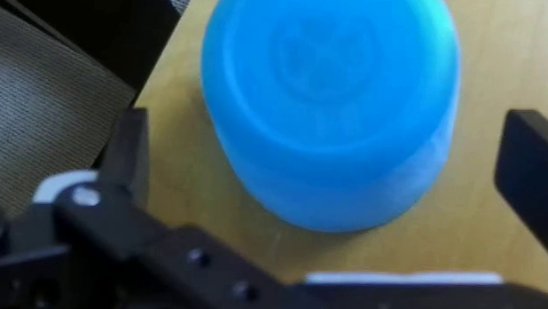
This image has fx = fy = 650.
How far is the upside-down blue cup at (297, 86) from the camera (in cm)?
13.9
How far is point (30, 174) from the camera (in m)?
1.068
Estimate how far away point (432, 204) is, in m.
0.208
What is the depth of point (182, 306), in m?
0.085
